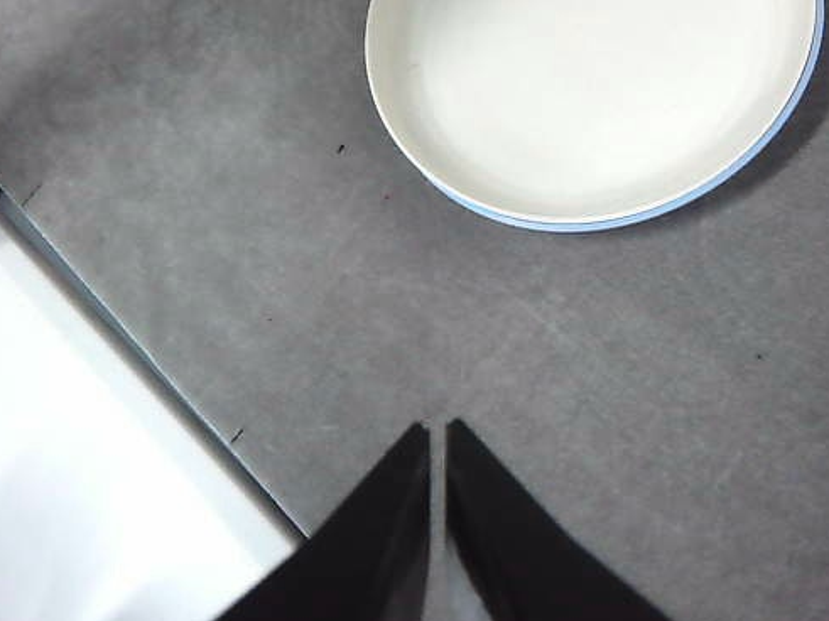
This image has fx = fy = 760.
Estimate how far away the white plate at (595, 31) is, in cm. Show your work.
True size ≈ 20.5 cm
Opposite edges: (367, 46), (818, 46)
Apparent size = 818 − 367 = 451 px
Distance = focal length × true size ÷ apparent size = 760 × 20.5 ÷ 451 = 34.5 cm
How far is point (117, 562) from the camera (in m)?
0.37
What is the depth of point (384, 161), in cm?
39.8
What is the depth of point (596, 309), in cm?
33.6
